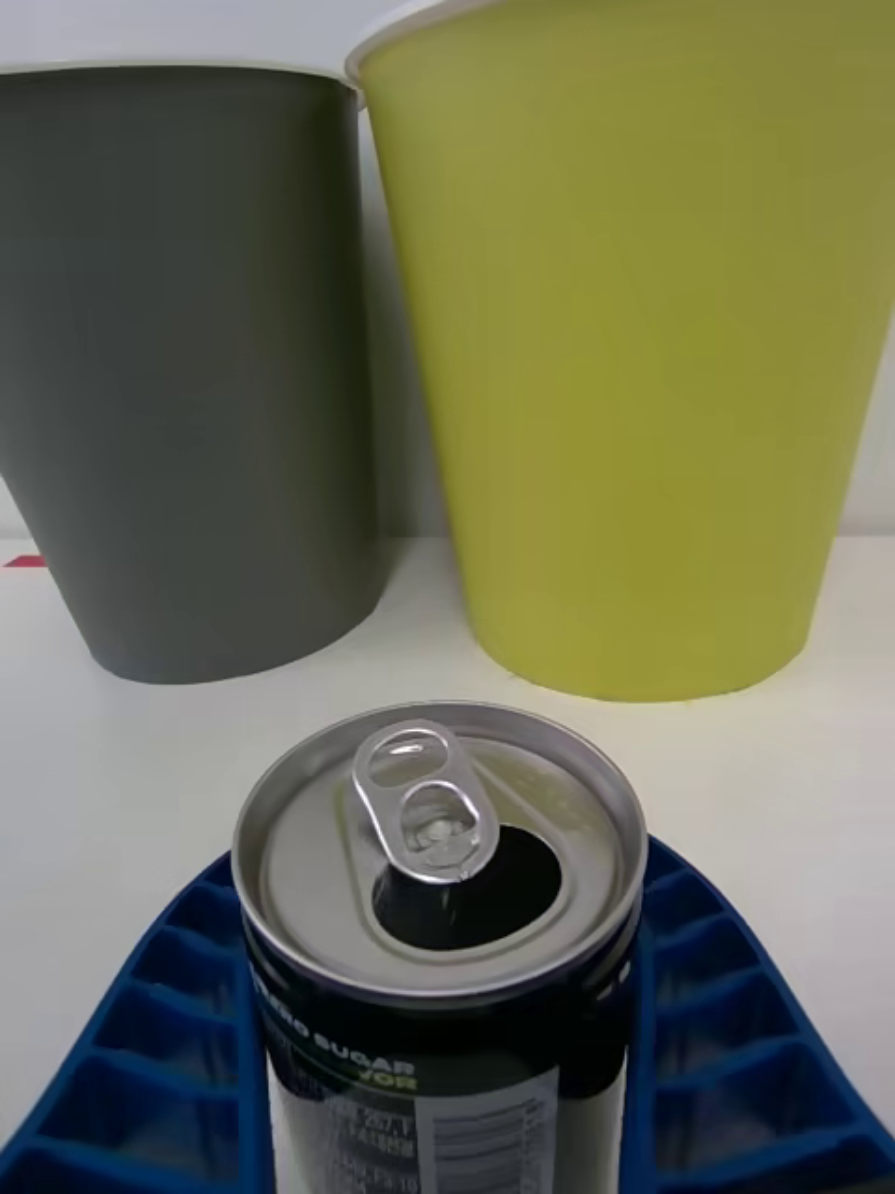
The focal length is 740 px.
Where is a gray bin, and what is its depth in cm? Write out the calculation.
Position in the image: (185, 387)
Edges: (167, 67), (198, 680)
Apparent span = sqrt((198 - 167)^2 + (680 - 67)^2) = 614 px
True span: about 23.0 cm
Distance from the camera = focal length * true span / apparent span = 740 * 23.0 / 614 = 27.7 cm
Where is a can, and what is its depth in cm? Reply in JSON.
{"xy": [433, 946], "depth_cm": 8.5}
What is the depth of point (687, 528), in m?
0.252
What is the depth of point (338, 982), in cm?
8.2
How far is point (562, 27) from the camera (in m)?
0.178
